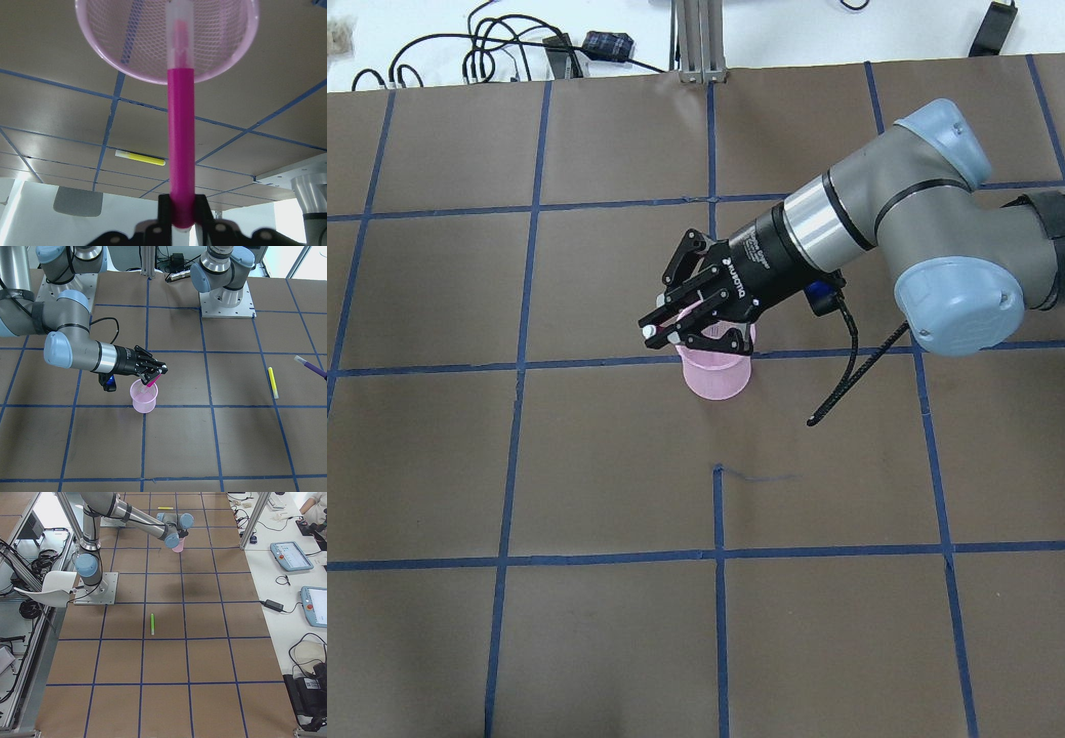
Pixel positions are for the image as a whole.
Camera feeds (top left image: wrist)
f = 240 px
(1) Hey, is the pen at pixel (181, 143) within 3 centimeters of your fingertips right now? Yes or no?
Solution: no
